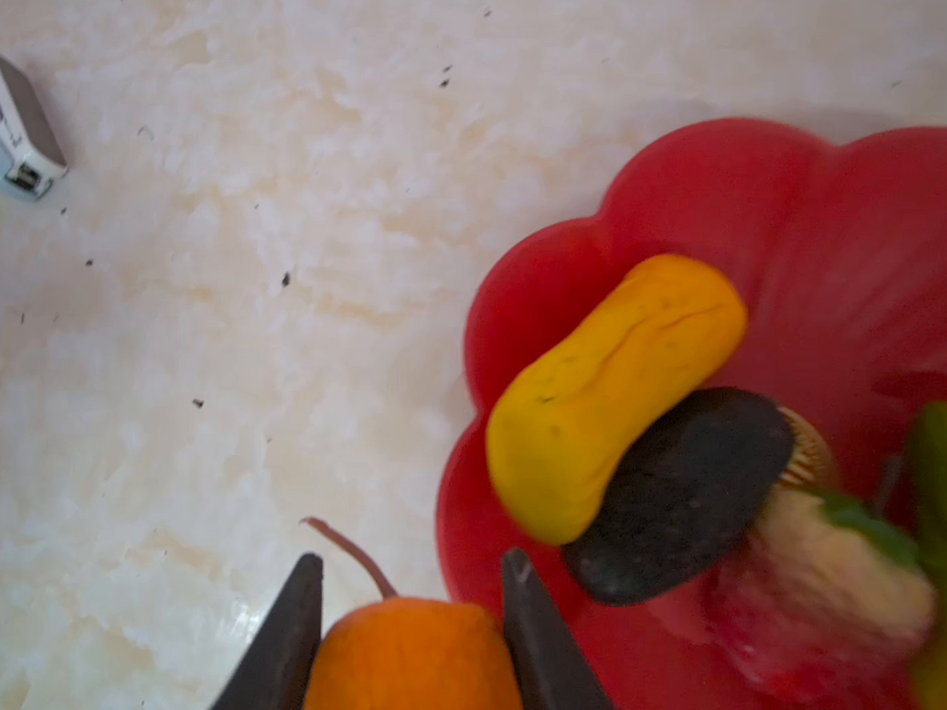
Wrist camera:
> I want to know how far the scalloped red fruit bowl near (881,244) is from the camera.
17.7 cm
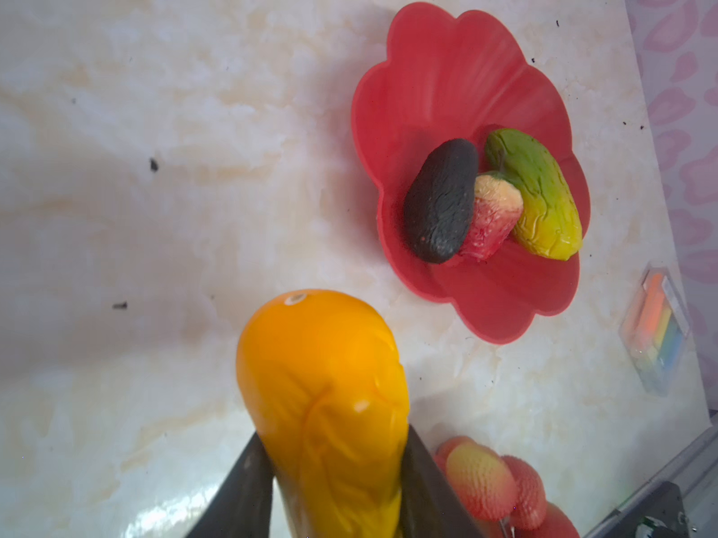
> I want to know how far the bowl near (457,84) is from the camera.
28.1 cm
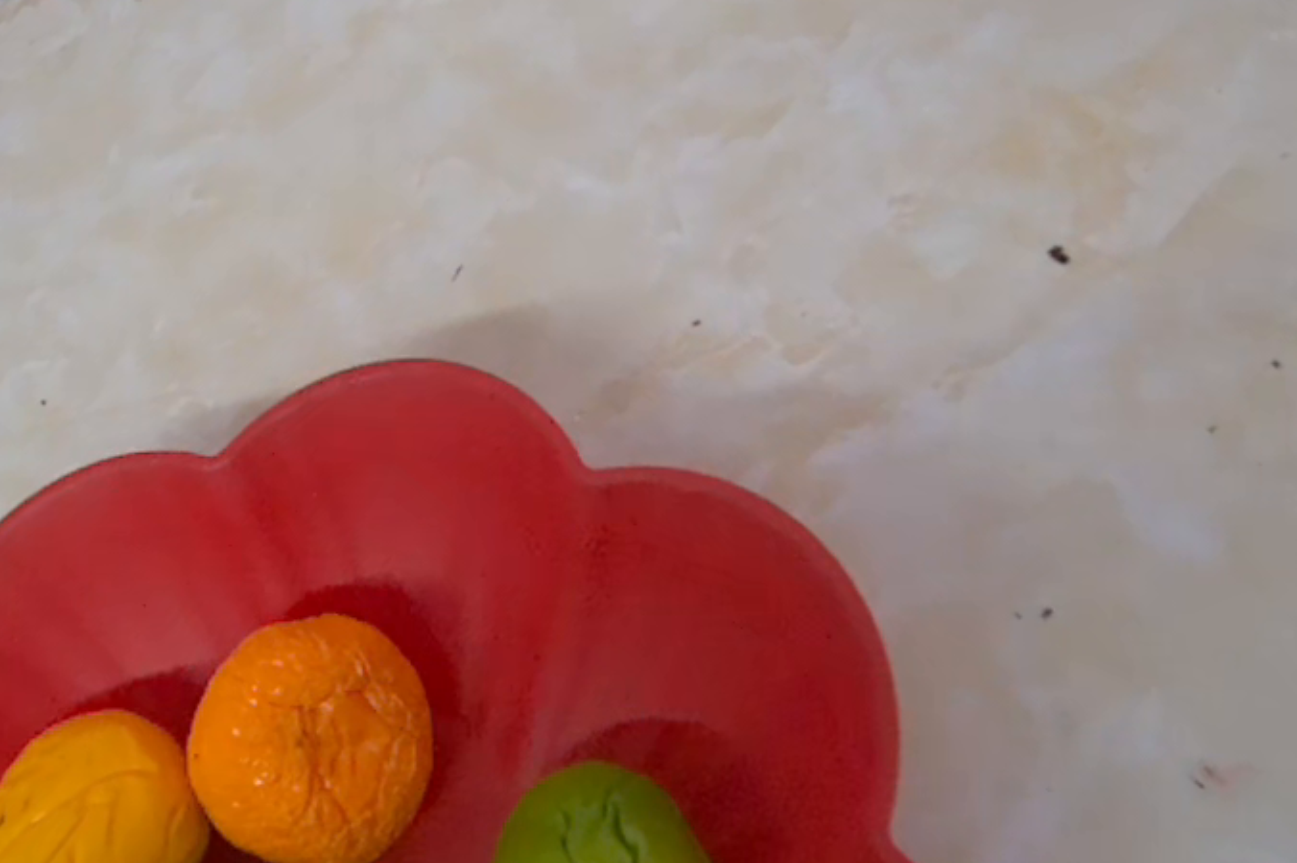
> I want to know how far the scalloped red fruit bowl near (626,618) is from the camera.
26.5 cm
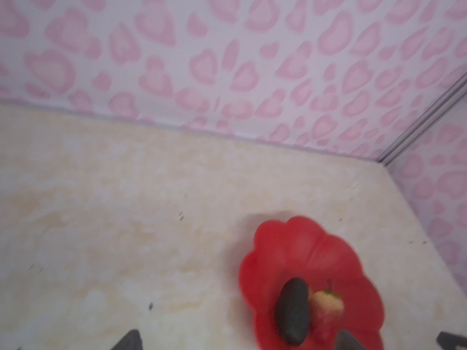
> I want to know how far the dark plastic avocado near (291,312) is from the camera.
34.0 cm
